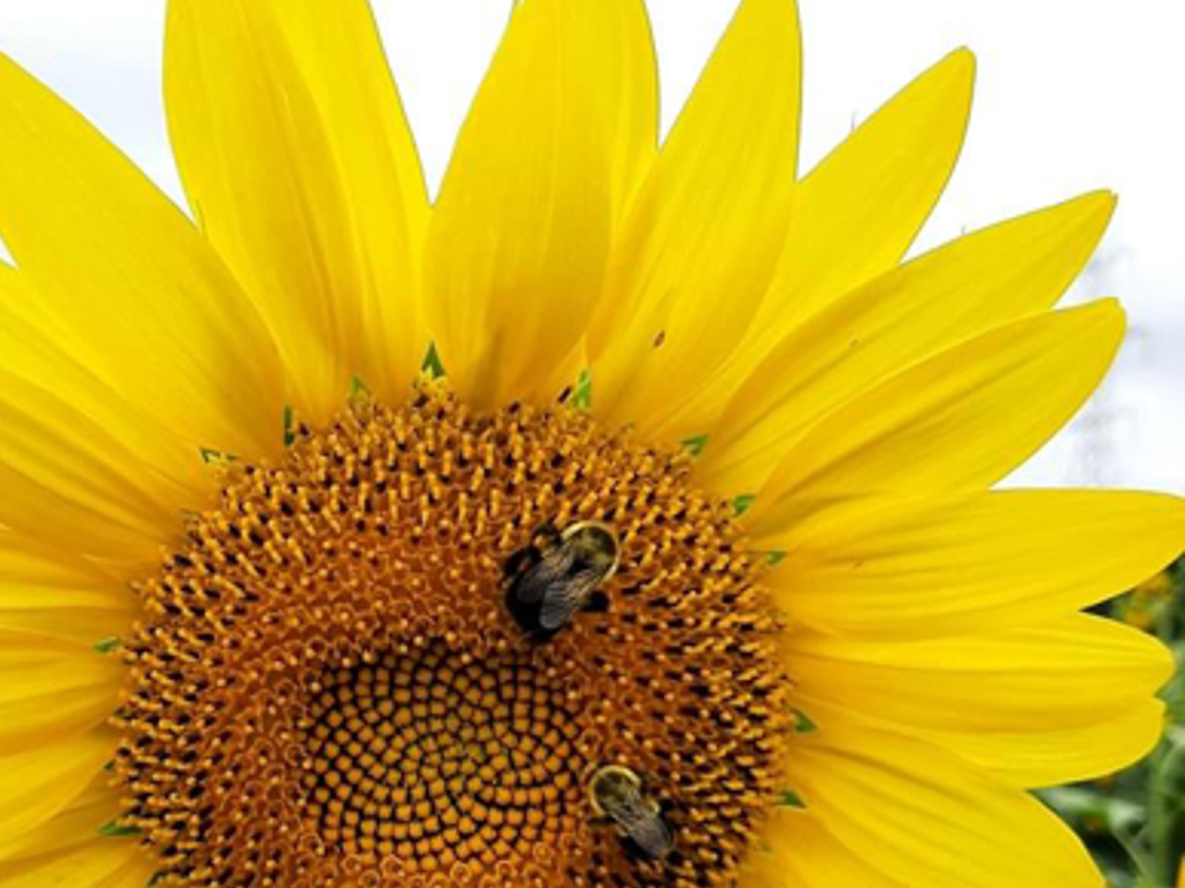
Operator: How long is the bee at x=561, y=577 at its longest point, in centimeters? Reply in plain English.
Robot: Taking its longest dimension, the bee at x=561, y=577 measures about 1.6 cm.
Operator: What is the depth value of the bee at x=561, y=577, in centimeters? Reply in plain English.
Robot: The distance between the lens and the bee at x=561, y=577 is 34.6 cm.
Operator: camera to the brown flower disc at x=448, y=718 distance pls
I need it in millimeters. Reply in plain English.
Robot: The camera is separated from the brown flower disc at x=448, y=718 by 370 mm.
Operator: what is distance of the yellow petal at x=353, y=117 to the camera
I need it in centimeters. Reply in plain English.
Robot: Measured from the camera, the yellow petal at x=353, y=117 is 33.9 cm away.
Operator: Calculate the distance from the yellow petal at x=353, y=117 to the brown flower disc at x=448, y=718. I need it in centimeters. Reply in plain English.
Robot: The distance separating the yellow petal at x=353, y=117 and the brown flower disc at x=448, y=718 is roughly 7.9 cm.
